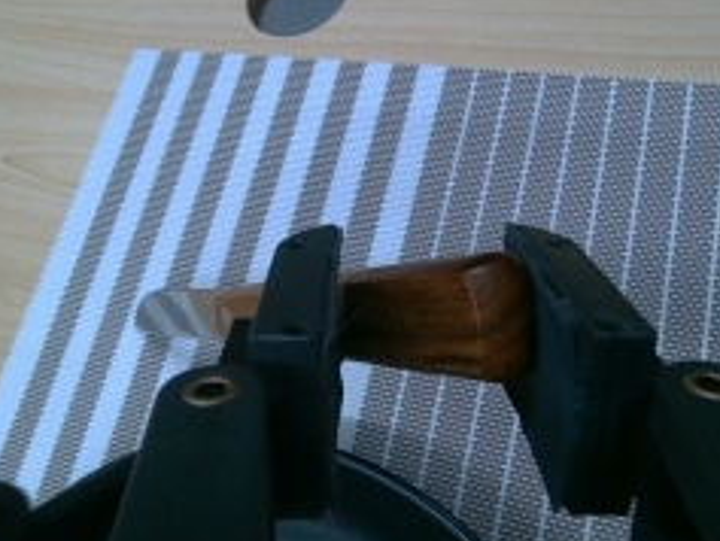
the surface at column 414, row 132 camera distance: 25.2 centimeters
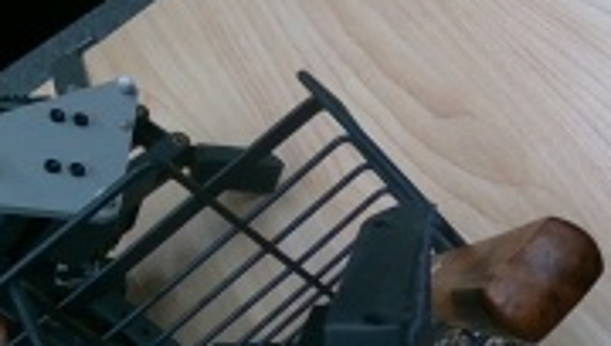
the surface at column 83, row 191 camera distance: 25.6 centimeters
